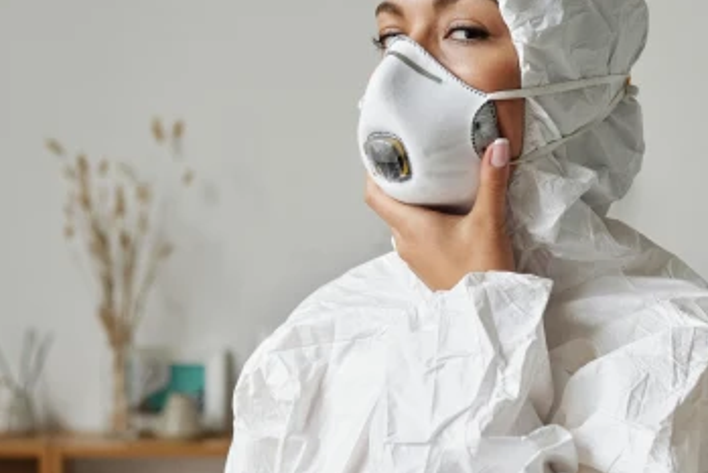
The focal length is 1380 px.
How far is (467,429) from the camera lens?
1.05m

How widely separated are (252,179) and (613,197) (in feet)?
6.84

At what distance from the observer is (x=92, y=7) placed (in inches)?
131

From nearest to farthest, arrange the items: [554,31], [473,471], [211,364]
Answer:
[473,471]
[554,31]
[211,364]

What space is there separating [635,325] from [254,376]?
38 centimetres

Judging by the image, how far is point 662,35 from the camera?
3346 millimetres

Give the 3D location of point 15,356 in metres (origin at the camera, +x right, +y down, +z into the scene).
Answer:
(-0.79, 0.28, 3.31)

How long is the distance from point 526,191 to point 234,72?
217cm

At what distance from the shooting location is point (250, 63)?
333cm

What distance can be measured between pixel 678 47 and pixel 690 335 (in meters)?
2.36

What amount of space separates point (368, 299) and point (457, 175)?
0.58 ft

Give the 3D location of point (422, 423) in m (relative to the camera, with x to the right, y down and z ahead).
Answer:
(0.05, 0.15, 1.08)

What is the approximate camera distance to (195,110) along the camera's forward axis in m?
3.33

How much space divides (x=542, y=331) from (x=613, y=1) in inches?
14.6

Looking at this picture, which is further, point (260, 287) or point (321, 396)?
point (260, 287)

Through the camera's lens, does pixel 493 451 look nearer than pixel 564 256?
Yes

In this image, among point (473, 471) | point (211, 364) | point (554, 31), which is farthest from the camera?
point (211, 364)

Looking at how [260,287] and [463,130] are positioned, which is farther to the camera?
[260,287]

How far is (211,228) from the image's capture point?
3.32 metres

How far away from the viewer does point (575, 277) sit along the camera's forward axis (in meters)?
1.26

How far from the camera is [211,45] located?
3.33 m

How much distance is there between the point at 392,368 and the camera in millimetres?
1123

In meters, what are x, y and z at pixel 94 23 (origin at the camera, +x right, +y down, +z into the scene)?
(-0.61, -0.50, 3.33)
